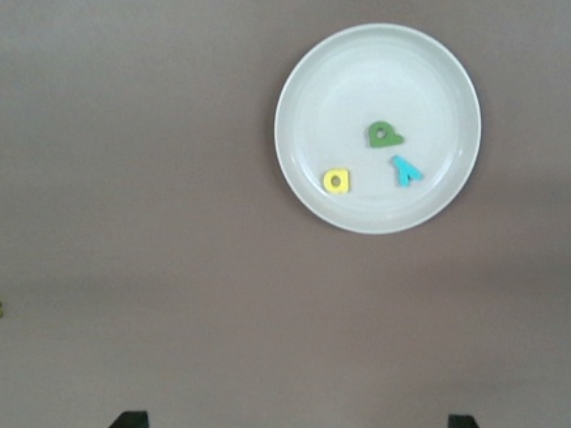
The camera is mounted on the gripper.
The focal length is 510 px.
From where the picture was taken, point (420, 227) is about 0.528 m away.
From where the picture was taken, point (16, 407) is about 0.643 m away.
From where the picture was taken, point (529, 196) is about 0.506 m away.
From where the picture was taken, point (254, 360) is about 0.592 m away.
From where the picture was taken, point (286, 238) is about 0.547 m away.
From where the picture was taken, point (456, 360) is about 0.567 m away.
